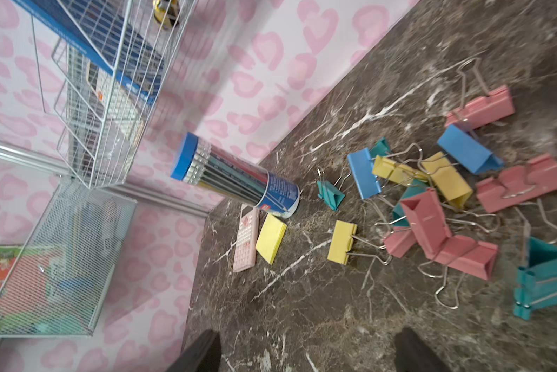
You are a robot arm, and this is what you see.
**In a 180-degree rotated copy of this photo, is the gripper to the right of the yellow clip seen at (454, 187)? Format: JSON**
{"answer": "yes"}

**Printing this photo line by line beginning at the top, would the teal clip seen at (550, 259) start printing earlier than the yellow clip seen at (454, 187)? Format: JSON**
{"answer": "no"}

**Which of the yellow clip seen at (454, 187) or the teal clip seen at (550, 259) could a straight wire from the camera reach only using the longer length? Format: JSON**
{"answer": "the yellow clip"}

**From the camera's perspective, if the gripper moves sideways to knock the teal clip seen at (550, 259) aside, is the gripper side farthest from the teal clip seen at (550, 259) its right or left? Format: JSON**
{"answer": "left"}

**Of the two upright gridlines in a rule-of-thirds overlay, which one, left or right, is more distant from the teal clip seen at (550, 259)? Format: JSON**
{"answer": "left"}

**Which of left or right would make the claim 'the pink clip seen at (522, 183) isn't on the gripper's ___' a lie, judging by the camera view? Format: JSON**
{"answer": "right"}

